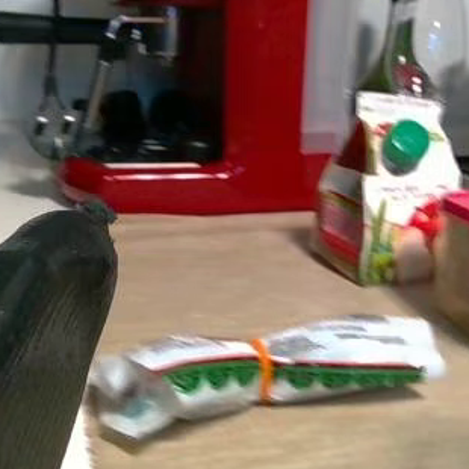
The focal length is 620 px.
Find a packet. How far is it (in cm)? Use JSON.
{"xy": [179, 377], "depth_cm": 21.7}
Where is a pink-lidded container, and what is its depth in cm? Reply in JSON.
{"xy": [468, 286], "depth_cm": 31.7}
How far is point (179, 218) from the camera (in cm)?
49.4
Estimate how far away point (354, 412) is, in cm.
25.1
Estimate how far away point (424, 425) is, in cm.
24.5
